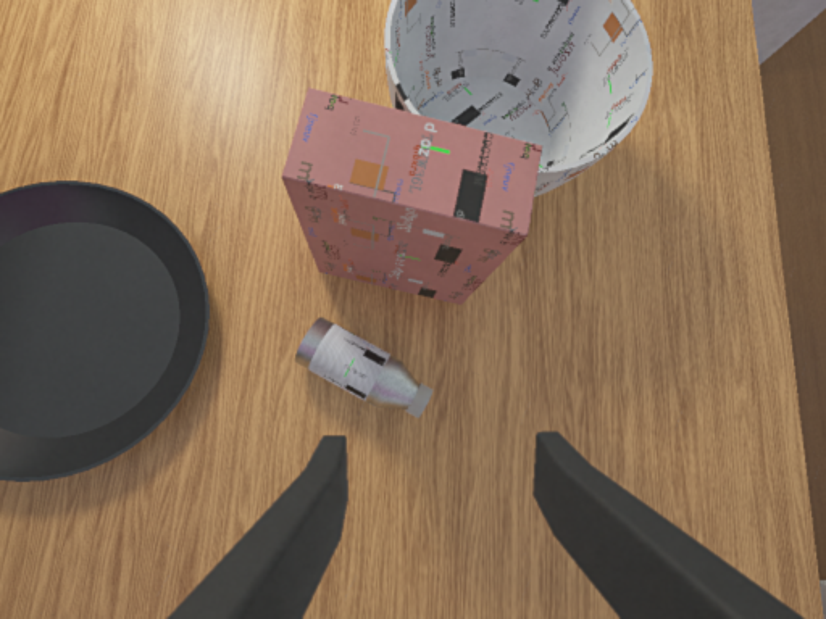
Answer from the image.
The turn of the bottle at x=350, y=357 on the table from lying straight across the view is 28 deg.
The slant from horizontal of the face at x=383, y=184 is 0 deg.
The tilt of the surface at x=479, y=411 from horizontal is 0 deg.
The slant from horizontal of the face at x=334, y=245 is 90 deg.
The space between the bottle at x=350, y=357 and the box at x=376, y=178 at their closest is 2 inches.
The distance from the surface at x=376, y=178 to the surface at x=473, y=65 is 13 inches.
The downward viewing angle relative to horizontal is 78 deg.
